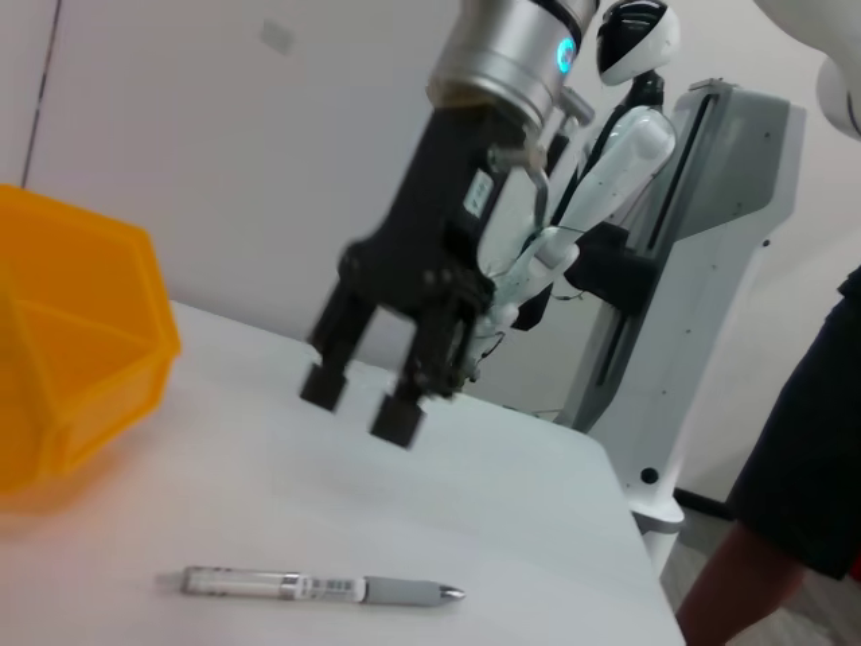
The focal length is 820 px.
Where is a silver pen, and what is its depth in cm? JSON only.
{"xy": [202, 582], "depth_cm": 36.1}
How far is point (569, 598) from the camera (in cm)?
46.0
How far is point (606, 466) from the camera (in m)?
0.698
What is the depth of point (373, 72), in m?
0.738
